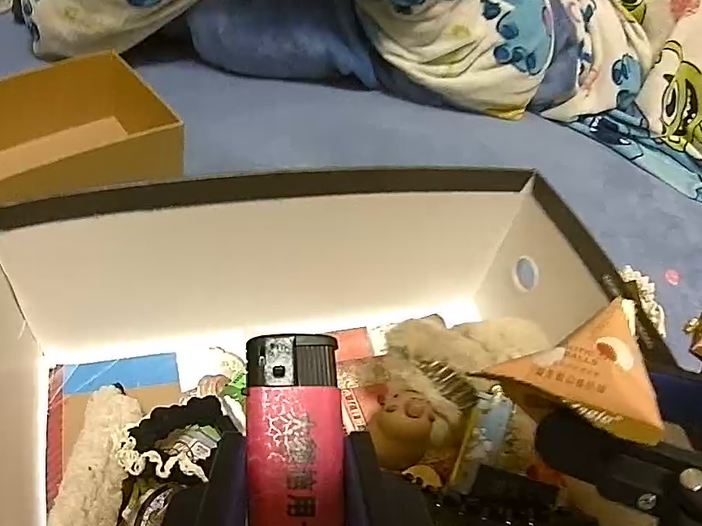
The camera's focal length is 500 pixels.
Taking the black cap near (275, 358) as the fixed target, in which direction, right or left, must the smooth white-lined cardboard box near (135, 270) travel within the frame? Right
Depth from the camera, the smooth white-lined cardboard box near (135, 270) as reference: is the black cap near (275, 358) closer or farther? Closer
In image coordinates, must the black cap near (275, 358) move up or down to reach the smooth white-lined cardboard box near (135, 270)? Up
